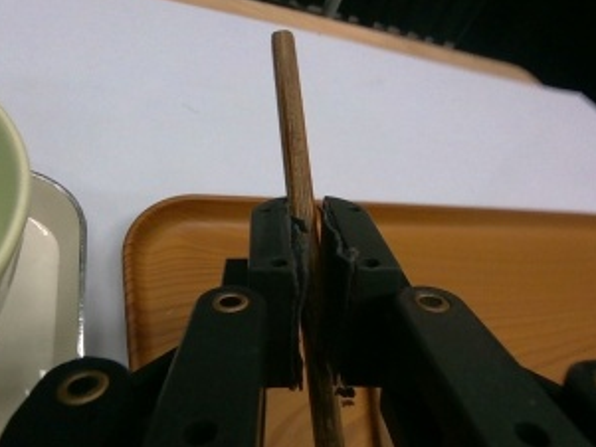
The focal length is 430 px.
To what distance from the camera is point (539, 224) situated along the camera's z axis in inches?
11.92

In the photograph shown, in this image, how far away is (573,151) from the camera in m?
0.439

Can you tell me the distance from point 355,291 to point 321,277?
14 millimetres

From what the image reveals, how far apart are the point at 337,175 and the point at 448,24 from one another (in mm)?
2498

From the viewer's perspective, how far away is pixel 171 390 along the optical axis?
52 mm

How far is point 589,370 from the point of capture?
0.199 feet

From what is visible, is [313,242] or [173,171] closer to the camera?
[313,242]

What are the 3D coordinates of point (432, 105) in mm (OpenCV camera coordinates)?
(117, -103, 385)

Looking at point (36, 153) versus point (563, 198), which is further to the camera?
point (563, 198)

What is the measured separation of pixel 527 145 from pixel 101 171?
0.371 metres

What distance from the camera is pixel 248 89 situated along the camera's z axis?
0.286m

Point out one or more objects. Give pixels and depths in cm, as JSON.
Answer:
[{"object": "small metal tray", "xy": [58, 281], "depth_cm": 14.6}, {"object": "brown wooden chopstick", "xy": [294, 133], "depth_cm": 10.4}, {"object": "wooden tray", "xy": [488, 260], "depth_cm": 25.5}]

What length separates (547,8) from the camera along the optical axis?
1.260 m

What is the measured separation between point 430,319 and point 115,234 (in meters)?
0.141

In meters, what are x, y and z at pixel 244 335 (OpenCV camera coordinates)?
(-0.008, 0.016, 0.062)

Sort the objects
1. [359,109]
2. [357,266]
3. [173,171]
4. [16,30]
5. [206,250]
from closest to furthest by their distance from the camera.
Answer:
[357,266]
[206,250]
[173,171]
[16,30]
[359,109]

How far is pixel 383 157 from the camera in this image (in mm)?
294

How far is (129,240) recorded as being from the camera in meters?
0.157
